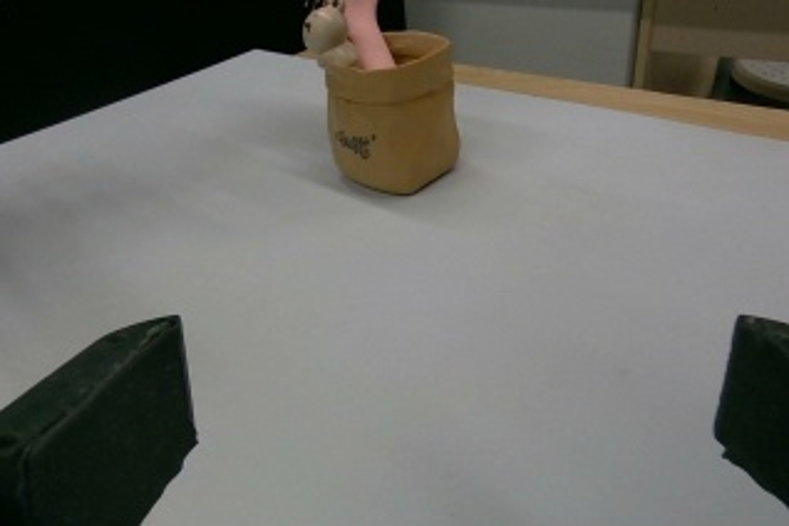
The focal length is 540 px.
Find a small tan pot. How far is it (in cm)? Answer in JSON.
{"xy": [390, 105], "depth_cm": 29.6}
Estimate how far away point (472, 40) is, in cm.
149.6
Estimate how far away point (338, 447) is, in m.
0.197
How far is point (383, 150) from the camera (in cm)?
31.2
